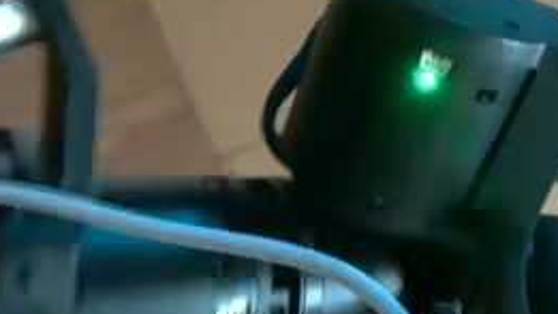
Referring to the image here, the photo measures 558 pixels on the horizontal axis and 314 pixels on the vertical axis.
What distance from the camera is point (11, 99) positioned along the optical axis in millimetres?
693

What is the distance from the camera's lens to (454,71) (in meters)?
0.159

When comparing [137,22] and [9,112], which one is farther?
[137,22]

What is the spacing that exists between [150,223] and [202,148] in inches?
30.63

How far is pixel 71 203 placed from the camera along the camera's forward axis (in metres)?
0.158

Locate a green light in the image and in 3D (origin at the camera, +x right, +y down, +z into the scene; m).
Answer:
[426,86], at (0.035, -0.017, 0.163)

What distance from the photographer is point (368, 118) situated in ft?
0.566

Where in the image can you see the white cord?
(285, 255)

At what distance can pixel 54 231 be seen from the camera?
156 millimetres

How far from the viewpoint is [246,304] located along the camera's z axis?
7.40 inches

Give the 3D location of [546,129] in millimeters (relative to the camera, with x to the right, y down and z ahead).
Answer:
(68, -7, 168)

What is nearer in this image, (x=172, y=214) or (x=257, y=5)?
(x=172, y=214)

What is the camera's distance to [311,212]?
192 millimetres

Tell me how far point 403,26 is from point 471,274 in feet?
0.243

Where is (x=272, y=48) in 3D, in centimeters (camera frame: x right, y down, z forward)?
(-0.4, -13.9, 90.3)

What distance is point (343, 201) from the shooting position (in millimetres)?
185

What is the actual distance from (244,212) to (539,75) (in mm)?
86

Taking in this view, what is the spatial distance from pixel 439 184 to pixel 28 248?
0.092 m

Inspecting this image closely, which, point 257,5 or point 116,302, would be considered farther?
point 257,5
